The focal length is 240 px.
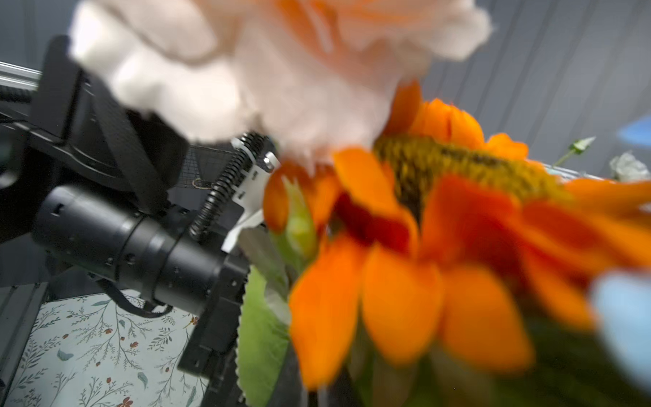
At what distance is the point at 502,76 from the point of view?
20.73 inches

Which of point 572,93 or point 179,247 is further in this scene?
point 572,93

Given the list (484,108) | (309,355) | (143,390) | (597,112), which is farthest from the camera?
(484,108)

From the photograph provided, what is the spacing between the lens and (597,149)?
1.407ft

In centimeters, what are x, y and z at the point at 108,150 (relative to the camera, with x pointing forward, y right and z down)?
(12.0, -11.3, -2.6)

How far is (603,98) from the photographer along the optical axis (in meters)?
0.422

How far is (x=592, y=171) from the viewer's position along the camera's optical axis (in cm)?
43.2

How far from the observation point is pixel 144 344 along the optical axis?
16.99 inches

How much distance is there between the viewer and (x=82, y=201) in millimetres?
131

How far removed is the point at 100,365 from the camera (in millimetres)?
382

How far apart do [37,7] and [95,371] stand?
535 mm

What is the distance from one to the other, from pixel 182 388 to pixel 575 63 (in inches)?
33.40

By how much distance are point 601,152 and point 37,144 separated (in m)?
0.684

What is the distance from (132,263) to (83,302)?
0.516 metres

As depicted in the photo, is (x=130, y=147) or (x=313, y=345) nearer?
(x=313, y=345)

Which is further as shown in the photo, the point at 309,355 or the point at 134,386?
the point at 134,386

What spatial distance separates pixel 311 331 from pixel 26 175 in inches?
6.84

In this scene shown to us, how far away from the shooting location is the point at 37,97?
115mm

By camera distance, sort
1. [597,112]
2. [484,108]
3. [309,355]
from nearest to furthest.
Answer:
[309,355] < [597,112] < [484,108]

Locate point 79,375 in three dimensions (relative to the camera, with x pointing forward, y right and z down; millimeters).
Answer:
(363, -376, 245)

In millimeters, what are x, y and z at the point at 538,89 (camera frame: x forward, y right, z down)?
(483, 413, -208)

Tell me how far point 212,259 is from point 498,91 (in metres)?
0.641

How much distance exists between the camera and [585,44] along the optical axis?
0.435 metres
